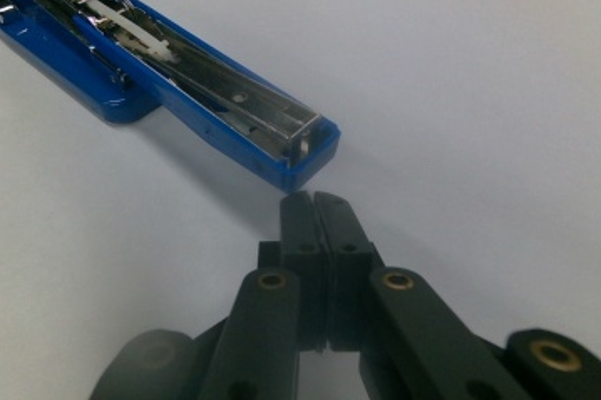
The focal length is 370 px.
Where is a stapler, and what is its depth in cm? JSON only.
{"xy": [201, 91], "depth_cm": 11.7}
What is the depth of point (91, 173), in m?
0.140
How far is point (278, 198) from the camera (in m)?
0.136
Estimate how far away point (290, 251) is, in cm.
7.6
